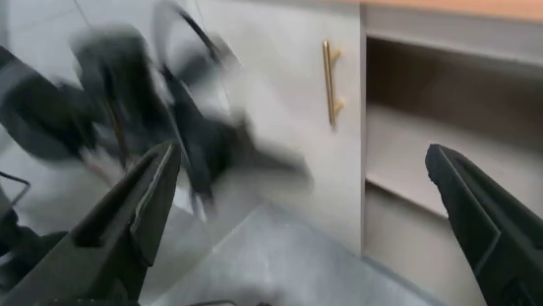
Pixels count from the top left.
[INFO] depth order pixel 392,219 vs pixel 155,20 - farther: Pixel 392,219.
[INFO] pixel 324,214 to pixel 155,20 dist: 0.61m.
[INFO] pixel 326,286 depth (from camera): 0.91m.
